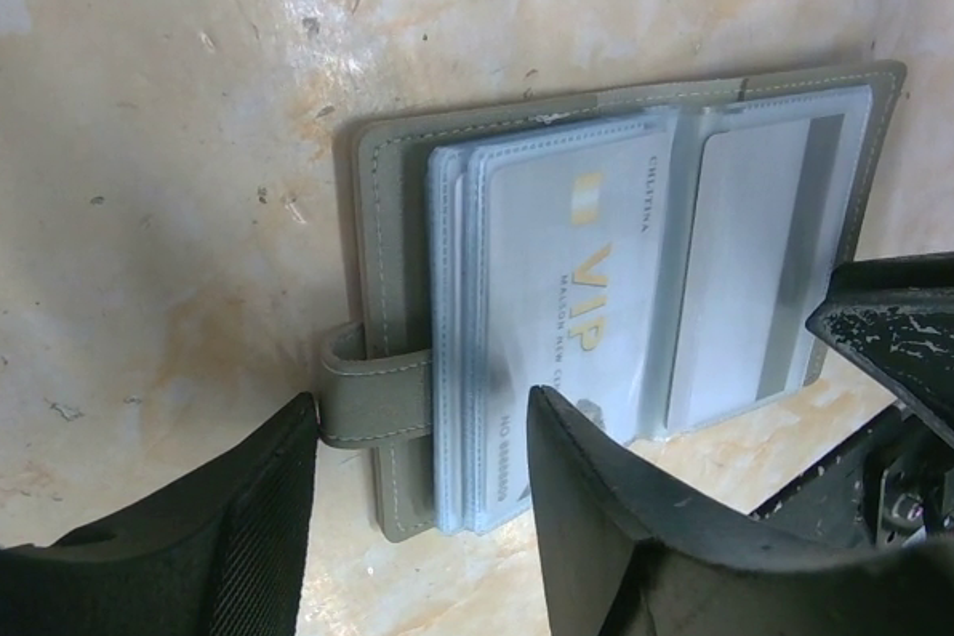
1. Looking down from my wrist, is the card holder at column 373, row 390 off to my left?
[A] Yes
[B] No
A
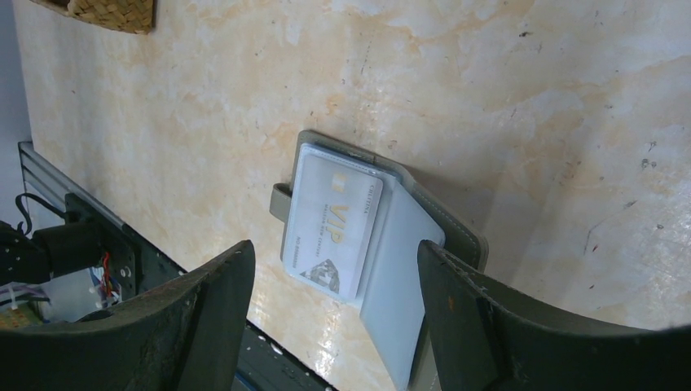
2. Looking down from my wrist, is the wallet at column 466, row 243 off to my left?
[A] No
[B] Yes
A
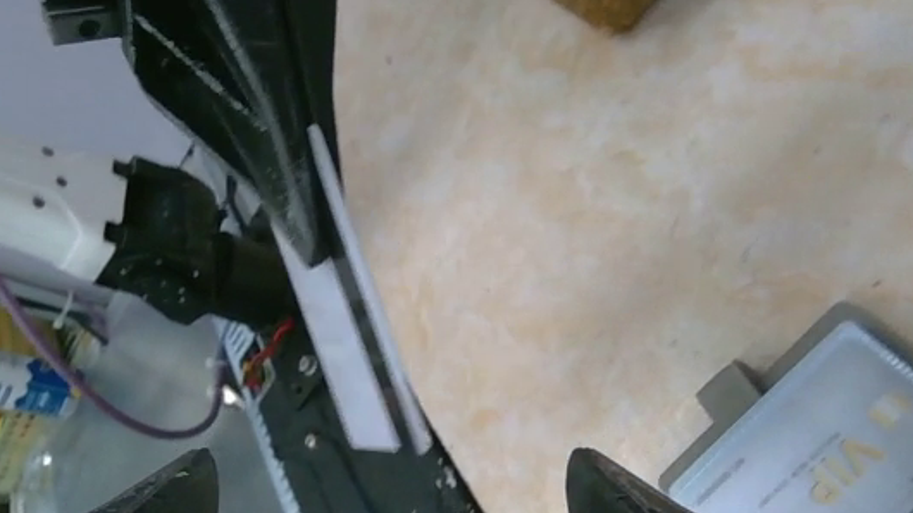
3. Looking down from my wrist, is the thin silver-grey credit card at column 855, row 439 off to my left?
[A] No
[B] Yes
A
